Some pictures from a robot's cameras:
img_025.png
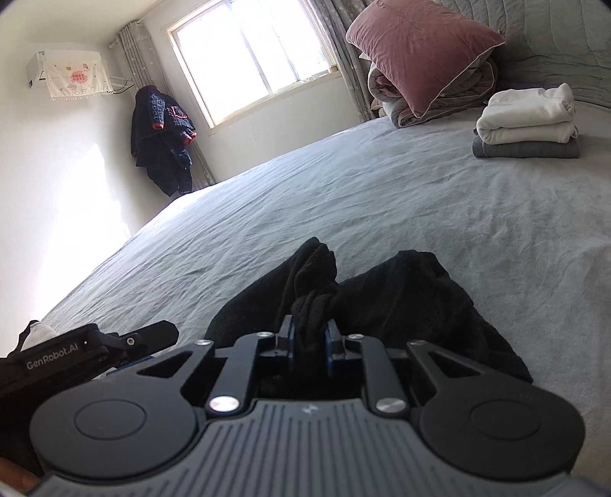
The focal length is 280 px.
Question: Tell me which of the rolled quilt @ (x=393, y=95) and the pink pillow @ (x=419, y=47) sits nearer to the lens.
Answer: the pink pillow

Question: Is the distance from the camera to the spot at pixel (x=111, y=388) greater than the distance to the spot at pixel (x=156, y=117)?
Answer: nope

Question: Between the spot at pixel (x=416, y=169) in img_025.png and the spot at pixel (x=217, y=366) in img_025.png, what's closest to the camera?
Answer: the spot at pixel (x=217, y=366) in img_025.png

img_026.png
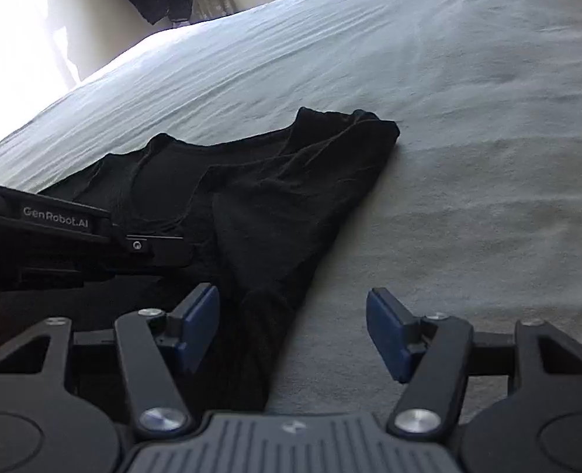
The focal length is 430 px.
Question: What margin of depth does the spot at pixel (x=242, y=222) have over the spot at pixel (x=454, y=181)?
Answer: 3.8 cm

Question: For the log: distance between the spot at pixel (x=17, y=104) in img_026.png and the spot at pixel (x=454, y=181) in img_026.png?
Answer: 213.9 cm

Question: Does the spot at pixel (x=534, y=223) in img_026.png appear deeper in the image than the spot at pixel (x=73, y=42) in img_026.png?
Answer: nope

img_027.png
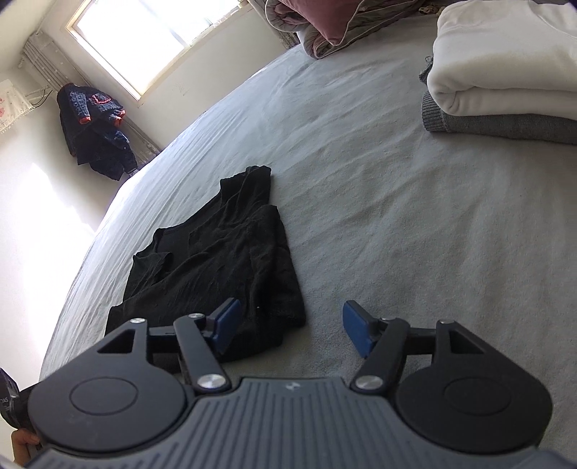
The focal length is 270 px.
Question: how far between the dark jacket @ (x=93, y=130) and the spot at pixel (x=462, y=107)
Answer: 260.3 cm

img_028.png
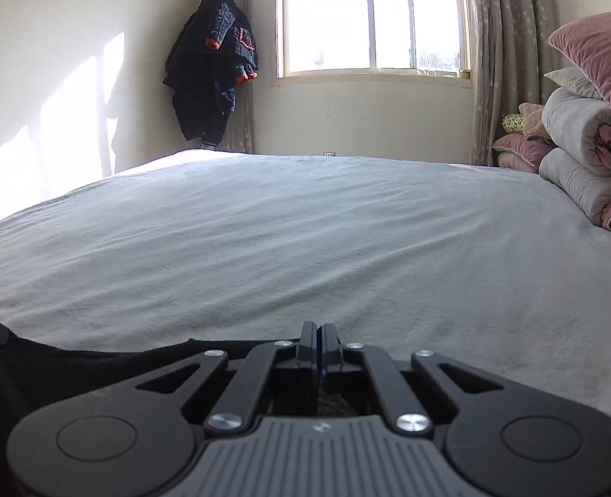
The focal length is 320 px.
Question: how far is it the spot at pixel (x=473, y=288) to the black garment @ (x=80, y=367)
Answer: 34.2 cm

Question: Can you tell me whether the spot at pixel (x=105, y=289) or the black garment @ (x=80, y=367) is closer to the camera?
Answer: the black garment @ (x=80, y=367)

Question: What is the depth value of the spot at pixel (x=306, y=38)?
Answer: 200.9 cm

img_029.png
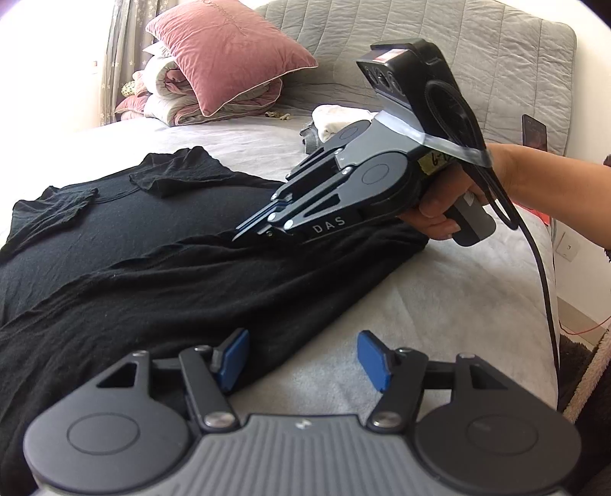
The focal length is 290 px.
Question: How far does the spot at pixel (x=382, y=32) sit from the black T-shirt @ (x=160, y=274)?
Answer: 107.7 cm

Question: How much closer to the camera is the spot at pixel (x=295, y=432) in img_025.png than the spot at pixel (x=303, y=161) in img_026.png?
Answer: 24.0 cm

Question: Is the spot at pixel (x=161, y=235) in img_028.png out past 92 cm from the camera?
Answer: nope

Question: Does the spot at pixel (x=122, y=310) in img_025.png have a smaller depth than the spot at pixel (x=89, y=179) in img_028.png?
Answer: yep

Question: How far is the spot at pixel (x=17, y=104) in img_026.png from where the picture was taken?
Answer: 173.0 cm

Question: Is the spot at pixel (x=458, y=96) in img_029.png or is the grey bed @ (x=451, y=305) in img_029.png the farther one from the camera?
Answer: the grey bed @ (x=451, y=305) in img_029.png

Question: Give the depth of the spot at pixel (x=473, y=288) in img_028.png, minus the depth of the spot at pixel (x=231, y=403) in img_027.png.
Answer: 23.9 cm

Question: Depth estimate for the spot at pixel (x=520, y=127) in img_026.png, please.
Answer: 24.3 cm

